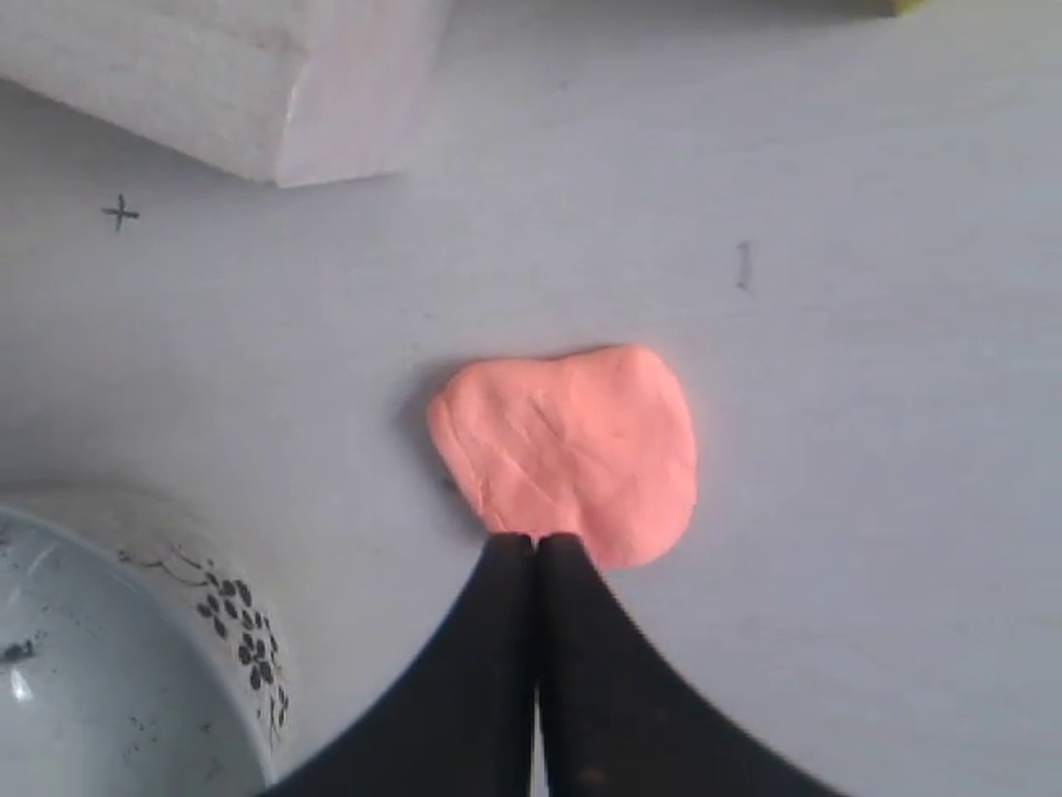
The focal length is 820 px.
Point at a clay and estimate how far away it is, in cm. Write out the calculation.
Pixel: (568, 445)
Endpoints: (450, 475), (696, 448)
Size in the image = √((696 - 450)² + (475 - 448)²) = 247 px
Real size ≈ 6.0 cm
Depth = focal length · real size / size in the image = 820 · 6.0 / 247 = 19.9 cm
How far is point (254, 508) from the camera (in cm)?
23.0
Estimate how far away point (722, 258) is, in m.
0.182
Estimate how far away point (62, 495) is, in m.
0.198
